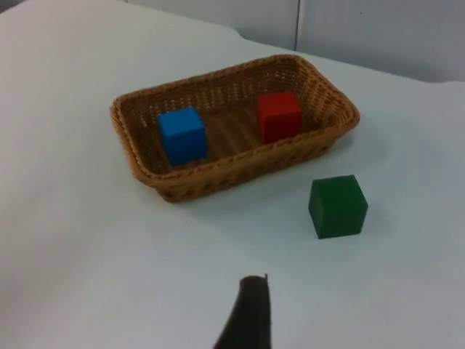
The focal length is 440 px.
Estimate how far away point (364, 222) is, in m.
0.515
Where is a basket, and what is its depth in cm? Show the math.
Location: (217, 179)
Endpoints: (126, 156), (342, 93)
Span in the image = √((342 − 126)² + (156 − 93)²) = 225 px
Actual span ≈ 29.0 cm
Distance from the camera = focal length × actual span ÷ span in the image = 440 × 29.0 ÷ 225 = 56.7 cm
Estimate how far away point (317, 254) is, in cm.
48.6
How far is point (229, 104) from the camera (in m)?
0.653
